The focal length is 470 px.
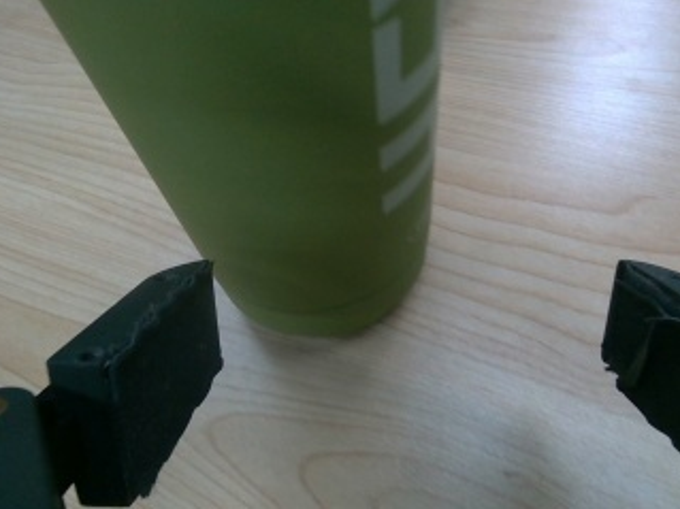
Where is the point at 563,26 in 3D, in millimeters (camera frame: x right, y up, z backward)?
(115, 117, -229)

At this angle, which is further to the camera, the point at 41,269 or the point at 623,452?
the point at 41,269

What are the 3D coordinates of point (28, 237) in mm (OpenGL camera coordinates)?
(-121, 7, -189)

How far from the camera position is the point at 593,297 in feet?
0.473

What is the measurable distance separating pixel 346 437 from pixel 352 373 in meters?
0.019

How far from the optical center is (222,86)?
0.071 meters

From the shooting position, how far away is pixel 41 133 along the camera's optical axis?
22.6 cm

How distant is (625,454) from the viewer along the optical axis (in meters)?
0.118

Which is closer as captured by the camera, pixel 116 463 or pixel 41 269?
pixel 116 463

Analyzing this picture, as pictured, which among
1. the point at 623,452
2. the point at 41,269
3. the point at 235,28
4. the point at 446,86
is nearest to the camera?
the point at 235,28

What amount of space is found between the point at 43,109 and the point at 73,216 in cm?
8.1

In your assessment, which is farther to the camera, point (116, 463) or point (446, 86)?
point (446, 86)

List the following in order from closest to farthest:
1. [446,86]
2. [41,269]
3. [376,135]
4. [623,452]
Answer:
[376,135] → [623,452] → [41,269] → [446,86]

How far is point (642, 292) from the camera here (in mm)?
76

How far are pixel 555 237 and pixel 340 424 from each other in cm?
9.7

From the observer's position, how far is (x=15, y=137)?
226 mm

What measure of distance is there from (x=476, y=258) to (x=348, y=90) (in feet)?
0.326

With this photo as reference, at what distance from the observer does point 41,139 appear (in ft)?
0.734

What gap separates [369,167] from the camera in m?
0.089

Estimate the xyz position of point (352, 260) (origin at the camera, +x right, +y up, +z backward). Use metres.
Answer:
(0.003, -0.002, -0.110)

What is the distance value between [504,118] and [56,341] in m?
0.191

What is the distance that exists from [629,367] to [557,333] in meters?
0.062

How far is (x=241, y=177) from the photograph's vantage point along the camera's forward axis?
0.285ft
